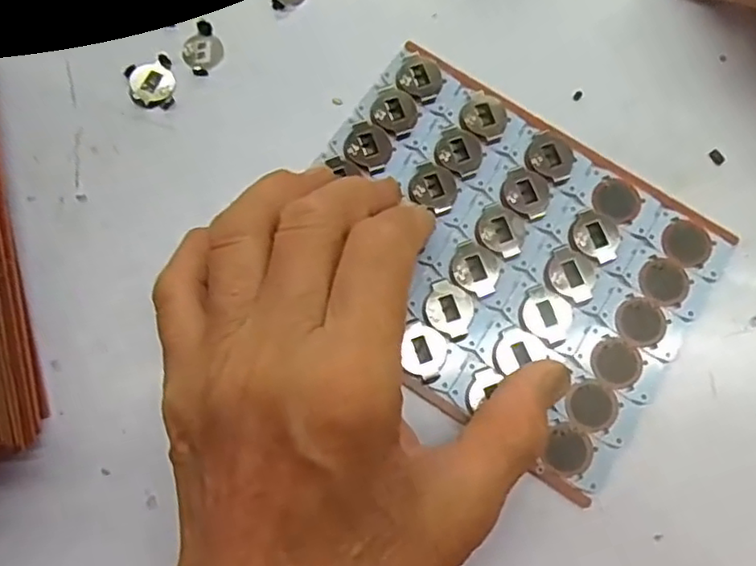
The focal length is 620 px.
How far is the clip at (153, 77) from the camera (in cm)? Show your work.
Endpoints: (163, 52), (163, 109)
Actual size ≈ 2.2 cm
Size in the image = 109 - 52 = 57 px
Depth = focal length × actual size / size in the image = 620 × 2.2 / 57 = 23.9 cm
